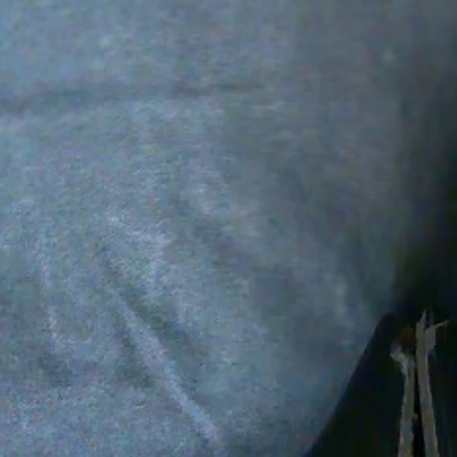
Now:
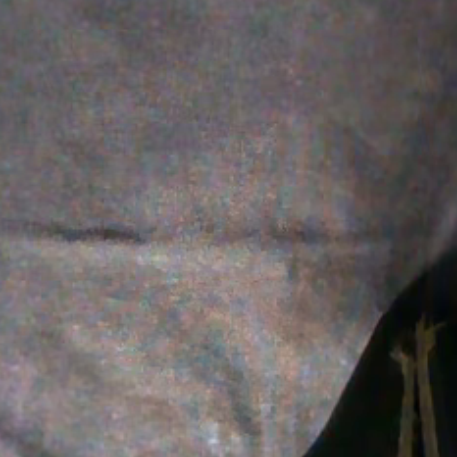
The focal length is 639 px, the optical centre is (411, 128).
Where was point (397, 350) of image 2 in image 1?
on the gripper
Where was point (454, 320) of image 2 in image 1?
on the gripper
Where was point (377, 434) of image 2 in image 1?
on the gripper
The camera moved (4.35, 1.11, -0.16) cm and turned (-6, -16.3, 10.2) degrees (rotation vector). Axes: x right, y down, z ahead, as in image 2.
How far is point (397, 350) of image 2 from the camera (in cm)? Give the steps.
In image 1: it moves with the camera, so can't triangulate
Estimated depth ≈ 8.1 cm
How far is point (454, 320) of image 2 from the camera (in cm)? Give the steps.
In image 1: it moves with the camera, so can't triangulate
Estimated depth ≈ 9.7 cm
